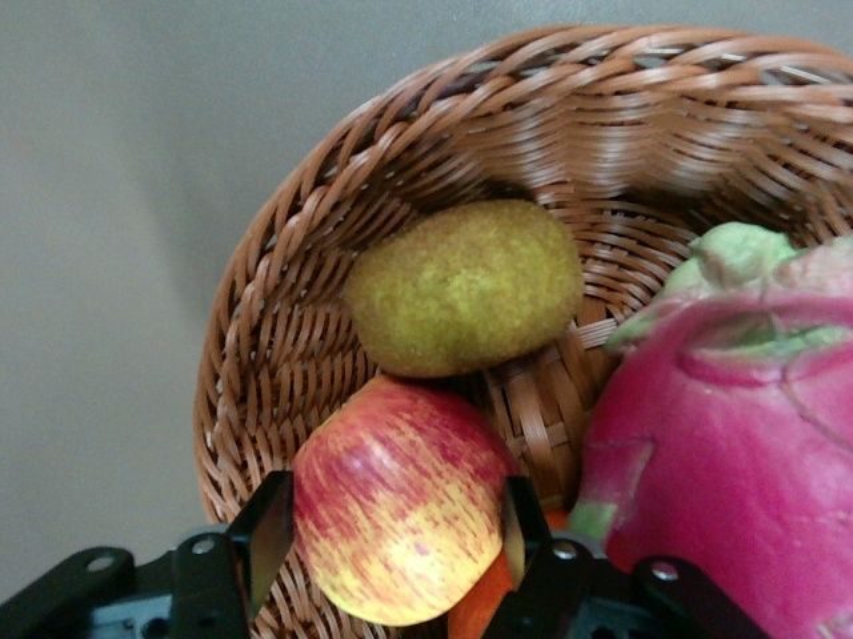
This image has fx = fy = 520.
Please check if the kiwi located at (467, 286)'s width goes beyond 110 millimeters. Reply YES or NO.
NO
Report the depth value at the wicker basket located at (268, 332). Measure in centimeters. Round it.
16 centimeters
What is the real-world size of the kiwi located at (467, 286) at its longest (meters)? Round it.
0.07 meters
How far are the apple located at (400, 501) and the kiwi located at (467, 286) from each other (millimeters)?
58 millimeters
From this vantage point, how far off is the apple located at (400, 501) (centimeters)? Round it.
13 centimeters
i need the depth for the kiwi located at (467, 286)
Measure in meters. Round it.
0.13 meters
